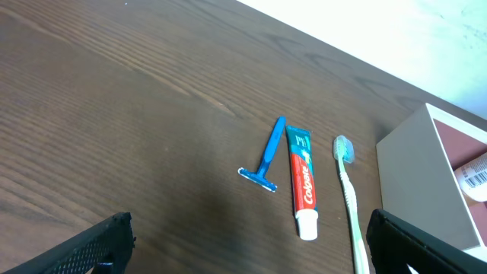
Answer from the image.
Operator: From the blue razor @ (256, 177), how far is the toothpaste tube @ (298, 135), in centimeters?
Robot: approx 9.0 cm
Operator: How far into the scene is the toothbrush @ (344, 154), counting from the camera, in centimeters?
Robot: Close to 32.4 cm.
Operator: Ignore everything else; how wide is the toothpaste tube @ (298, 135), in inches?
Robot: 0.8 in wide.
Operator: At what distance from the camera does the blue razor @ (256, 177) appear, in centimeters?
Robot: Estimated at 26.1 cm.
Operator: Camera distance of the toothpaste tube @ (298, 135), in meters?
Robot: Approximately 0.316 m.
